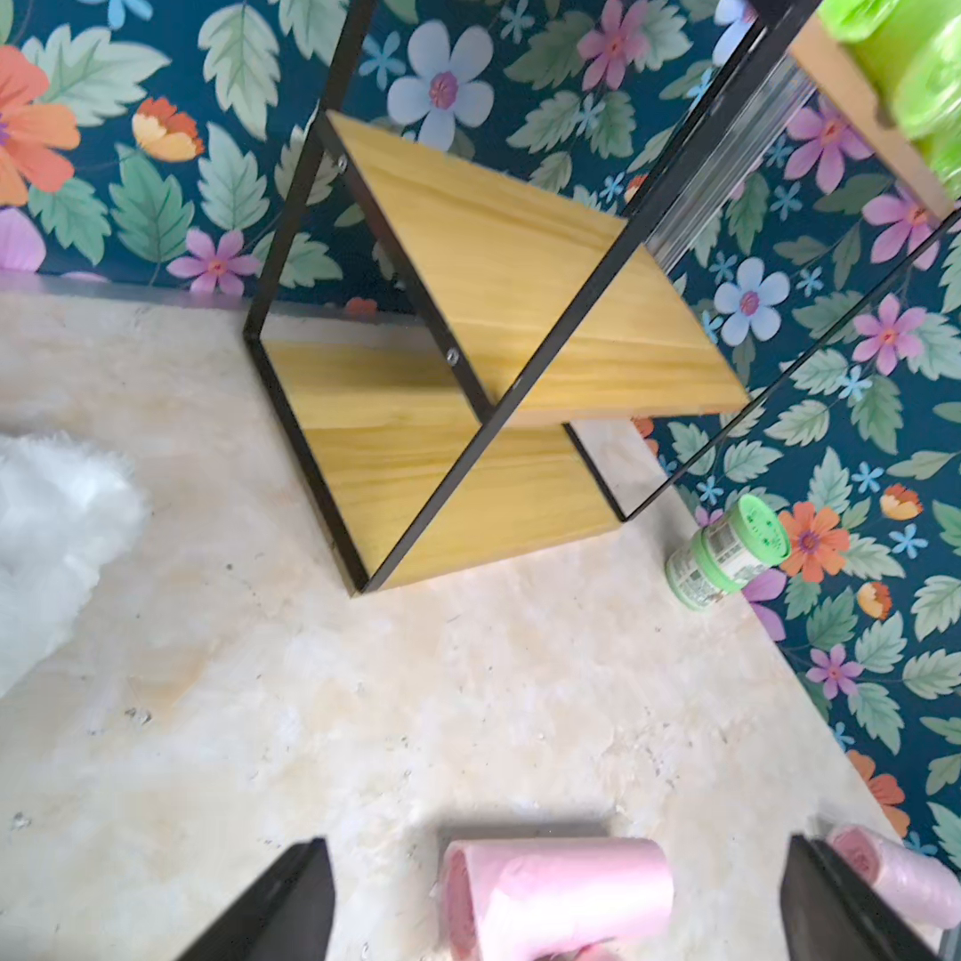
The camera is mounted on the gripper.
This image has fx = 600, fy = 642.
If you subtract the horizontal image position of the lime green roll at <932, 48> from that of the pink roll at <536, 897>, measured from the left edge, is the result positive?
no
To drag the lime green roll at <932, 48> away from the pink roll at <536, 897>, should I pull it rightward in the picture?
yes
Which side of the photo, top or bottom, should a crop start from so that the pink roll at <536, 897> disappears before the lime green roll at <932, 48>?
bottom
